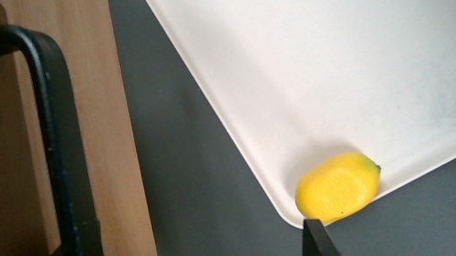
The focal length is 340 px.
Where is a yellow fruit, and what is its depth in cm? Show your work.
Location: (341, 187)
Endpoints: (301, 211), (375, 164)
Apparent size = sqrt((375 - 301)^2 + (211 - 164)^2) = 88 px
Physical size: about 8.1 cm
Depth = focal length * physical size / apparent size = 340 * 8.1 / 88 = 31.3 cm
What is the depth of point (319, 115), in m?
0.35
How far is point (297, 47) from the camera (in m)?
0.35
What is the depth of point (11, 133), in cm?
14.0
